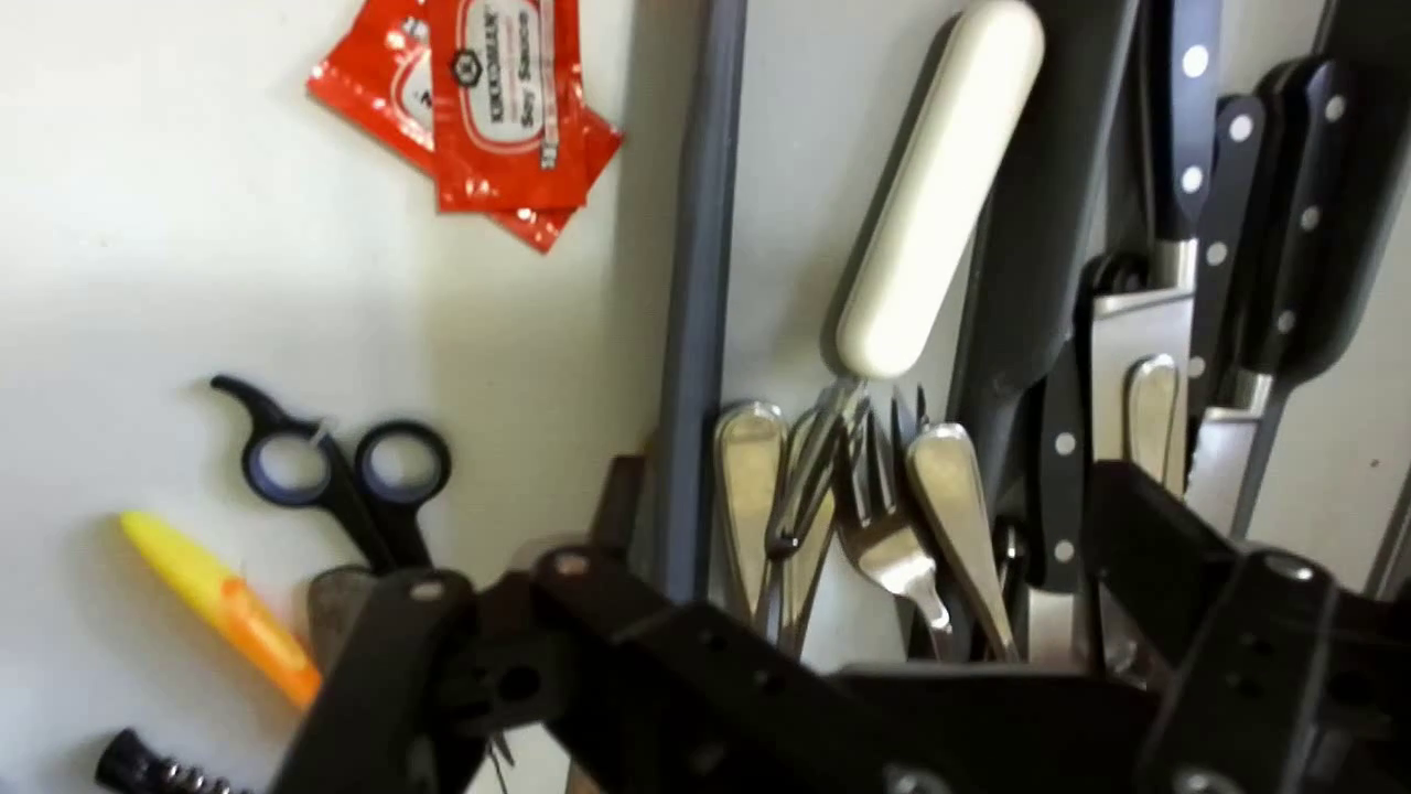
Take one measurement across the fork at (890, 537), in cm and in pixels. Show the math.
True size ≈ 2.8 cm
Endpoints: (847, 556), (922, 524)
Size in pixels = √((922 - 847)² + (556 - 524)²) = 82 px
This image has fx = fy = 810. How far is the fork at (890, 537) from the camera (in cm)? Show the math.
Depth = focal length · true size / size in pixels = 810 · 2.8 / 82 = 27.7 cm
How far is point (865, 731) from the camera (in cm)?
7.5
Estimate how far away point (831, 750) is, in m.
0.073
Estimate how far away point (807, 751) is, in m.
0.073
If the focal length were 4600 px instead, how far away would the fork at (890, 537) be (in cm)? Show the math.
Depth = focal length · true size / size in pixels = 4600 · 2.8 / 82 = 157.1 cm
